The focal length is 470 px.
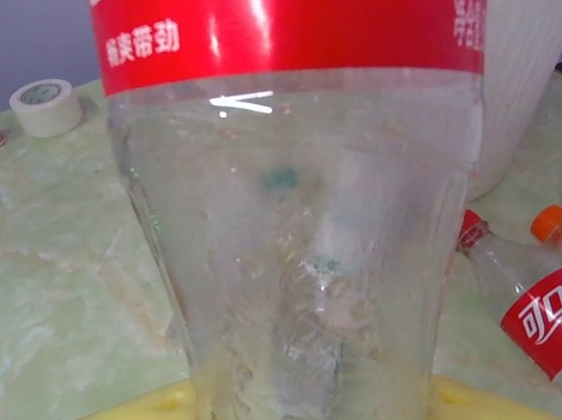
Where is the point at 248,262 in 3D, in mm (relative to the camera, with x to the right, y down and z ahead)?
(-5, 8, 67)

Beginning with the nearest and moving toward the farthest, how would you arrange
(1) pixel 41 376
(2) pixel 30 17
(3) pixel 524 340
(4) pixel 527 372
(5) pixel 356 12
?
(5) pixel 356 12 → (3) pixel 524 340 → (4) pixel 527 372 → (1) pixel 41 376 → (2) pixel 30 17

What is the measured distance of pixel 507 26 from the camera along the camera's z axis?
11.26 inches

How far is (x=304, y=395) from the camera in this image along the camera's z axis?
0.204 feet

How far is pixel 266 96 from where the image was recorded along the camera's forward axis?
6.3 centimetres

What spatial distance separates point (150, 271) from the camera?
387mm

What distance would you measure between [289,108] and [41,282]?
386 millimetres

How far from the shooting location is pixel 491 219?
15.76 inches

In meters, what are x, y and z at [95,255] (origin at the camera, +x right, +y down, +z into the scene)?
(-0.158, 0.039, 0.404)

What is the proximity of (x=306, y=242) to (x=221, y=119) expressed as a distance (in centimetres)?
2.1

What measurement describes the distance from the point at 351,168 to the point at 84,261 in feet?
1.251

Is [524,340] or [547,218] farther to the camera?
[547,218]

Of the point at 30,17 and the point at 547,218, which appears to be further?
the point at 30,17

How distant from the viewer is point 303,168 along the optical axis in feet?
0.213

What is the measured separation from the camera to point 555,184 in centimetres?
42.5

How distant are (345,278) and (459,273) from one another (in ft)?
1.075

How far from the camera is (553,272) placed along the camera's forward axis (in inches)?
11.36

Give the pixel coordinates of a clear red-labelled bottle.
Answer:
(298, 288)
